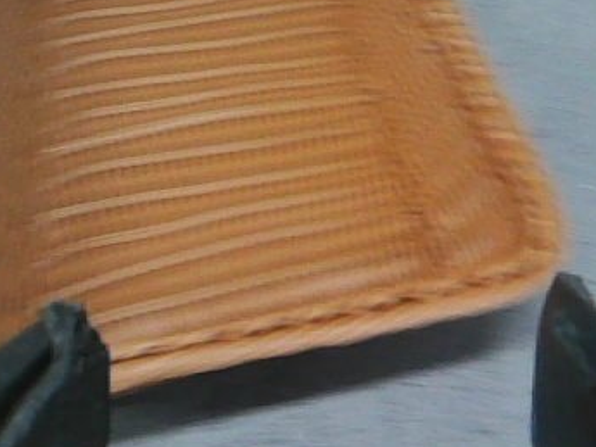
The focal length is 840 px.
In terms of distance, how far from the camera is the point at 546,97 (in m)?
0.460

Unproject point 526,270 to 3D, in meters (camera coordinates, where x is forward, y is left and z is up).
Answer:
(0.306, -0.083, -0.017)

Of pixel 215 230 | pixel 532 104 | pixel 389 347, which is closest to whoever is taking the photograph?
pixel 389 347

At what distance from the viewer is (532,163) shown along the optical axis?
33.6 cm

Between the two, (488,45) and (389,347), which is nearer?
(389,347)

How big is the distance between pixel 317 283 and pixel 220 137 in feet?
0.342

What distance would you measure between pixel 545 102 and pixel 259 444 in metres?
0.246

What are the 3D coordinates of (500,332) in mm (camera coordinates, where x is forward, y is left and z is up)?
(363, -87, -47)

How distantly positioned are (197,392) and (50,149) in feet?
0.511

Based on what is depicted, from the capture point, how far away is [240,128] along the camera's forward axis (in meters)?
0.432

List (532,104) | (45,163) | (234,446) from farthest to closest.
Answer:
(532,104)
(45,163)
(234,446)

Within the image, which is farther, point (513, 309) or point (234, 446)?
point (513, 309)

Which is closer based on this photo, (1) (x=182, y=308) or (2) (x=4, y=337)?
(2) (x=4, y=337)

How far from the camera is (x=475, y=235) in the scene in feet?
1.150

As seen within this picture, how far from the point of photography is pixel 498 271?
304mm

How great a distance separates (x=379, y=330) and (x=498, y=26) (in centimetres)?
27.7

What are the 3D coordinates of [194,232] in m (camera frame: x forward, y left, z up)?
(0.389, 0.047, -0.004)

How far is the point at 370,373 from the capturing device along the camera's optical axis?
35.3 cm

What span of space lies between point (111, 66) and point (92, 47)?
0.070 feet

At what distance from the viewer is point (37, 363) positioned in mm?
95

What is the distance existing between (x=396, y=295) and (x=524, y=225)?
0.062 metres

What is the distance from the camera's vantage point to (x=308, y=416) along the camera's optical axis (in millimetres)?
342

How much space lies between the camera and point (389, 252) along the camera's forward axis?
377mm
